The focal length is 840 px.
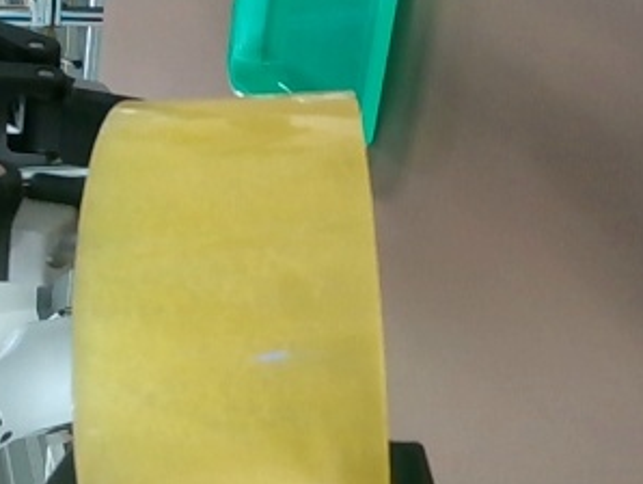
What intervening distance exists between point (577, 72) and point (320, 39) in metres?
0.30

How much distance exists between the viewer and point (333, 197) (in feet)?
0.44

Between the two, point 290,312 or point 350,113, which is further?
point 350,113

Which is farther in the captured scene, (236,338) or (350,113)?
(350,113)

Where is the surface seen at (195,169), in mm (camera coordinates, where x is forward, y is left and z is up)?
(137, 21, 12)

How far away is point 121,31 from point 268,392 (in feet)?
4.12

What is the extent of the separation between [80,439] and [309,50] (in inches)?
25.56

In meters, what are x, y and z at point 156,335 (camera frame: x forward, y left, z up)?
(0.125, 0.025, -0.014)

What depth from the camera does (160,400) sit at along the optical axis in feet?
0.41

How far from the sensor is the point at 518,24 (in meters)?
0.51

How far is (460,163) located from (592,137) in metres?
0.12

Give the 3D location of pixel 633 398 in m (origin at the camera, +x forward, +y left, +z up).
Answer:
(0.458, -0.168, -0.084)

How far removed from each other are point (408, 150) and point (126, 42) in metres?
0.79

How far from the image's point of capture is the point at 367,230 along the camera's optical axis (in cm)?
13.2

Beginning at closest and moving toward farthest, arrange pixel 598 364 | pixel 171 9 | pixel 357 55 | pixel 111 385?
1. pixel 111 385
2. pixel 598 364
3. pixel 357 55
4. pixel 171 9

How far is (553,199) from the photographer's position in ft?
1.62

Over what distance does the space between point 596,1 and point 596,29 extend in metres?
0.01

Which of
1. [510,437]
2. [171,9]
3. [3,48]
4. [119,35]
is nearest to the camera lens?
[3,48]

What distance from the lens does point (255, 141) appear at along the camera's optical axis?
143 millimetres

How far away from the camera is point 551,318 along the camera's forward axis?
19.99 inches

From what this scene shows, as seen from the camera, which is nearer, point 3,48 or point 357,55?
point 3,48

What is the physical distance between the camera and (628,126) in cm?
44.1

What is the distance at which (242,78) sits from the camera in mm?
816
